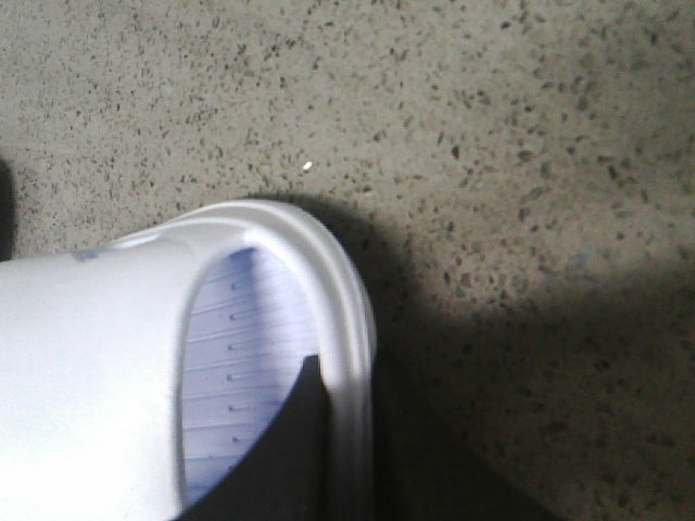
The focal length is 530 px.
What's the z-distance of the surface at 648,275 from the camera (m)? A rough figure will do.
0.10m

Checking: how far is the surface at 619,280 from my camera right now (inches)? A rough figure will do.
4in

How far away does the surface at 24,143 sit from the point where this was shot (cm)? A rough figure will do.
26cm

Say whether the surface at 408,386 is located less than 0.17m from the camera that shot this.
yes

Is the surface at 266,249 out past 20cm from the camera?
no

